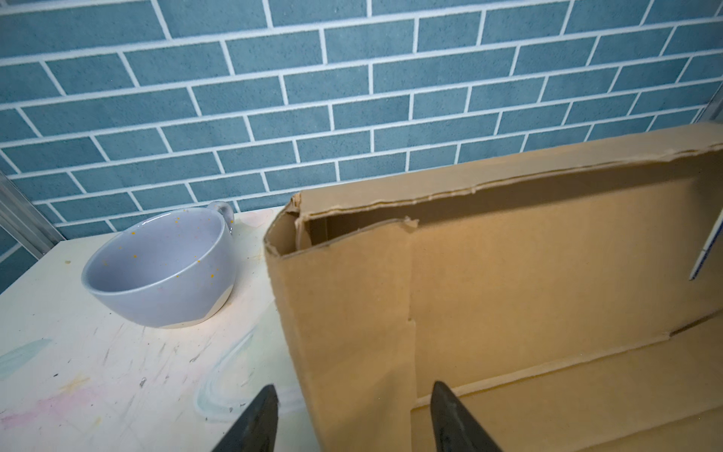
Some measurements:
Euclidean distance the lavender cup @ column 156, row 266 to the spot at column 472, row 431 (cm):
34
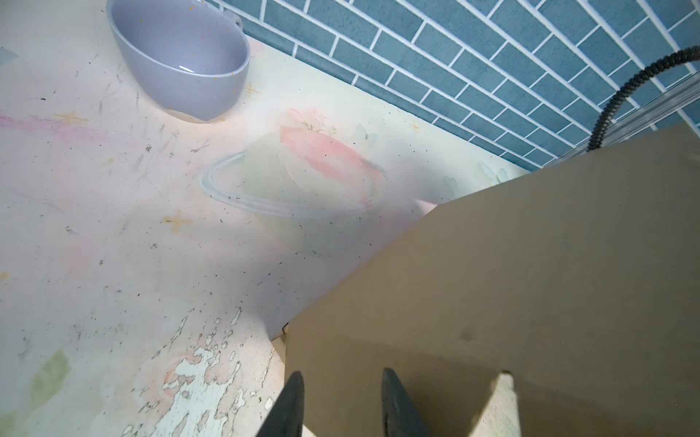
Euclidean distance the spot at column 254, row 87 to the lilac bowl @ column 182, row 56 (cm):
9
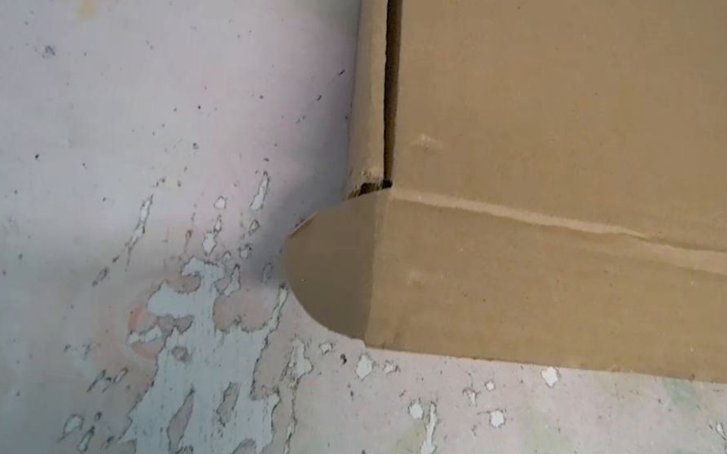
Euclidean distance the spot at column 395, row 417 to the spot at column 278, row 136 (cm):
12
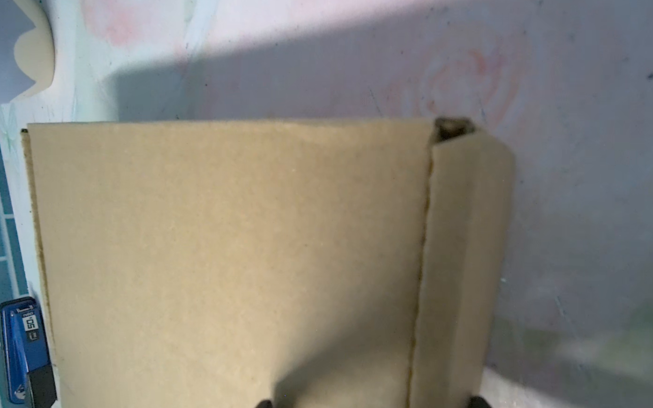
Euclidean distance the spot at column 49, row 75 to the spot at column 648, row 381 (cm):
47
